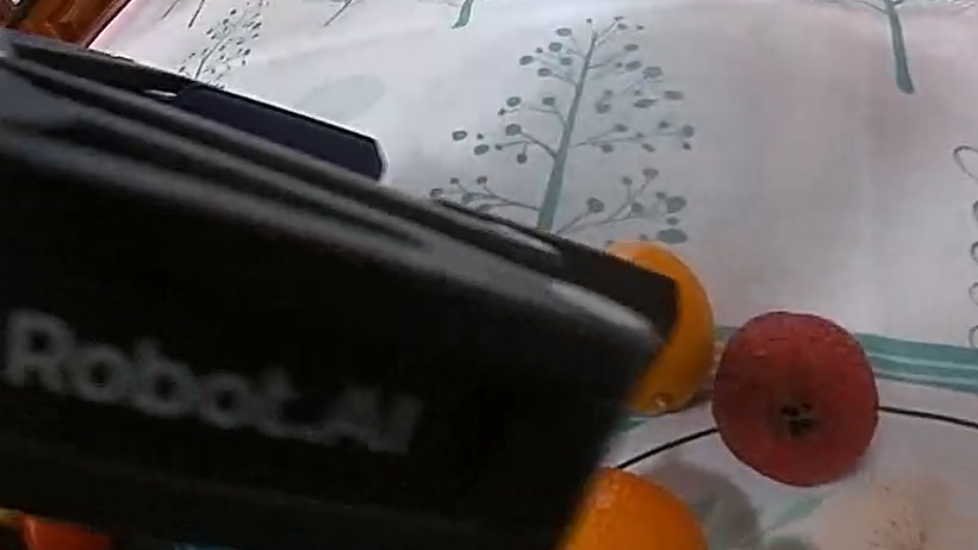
3 inches wide hole, the dark red round fruit at (792, 398) pass or not
Reply YES or NO. YES
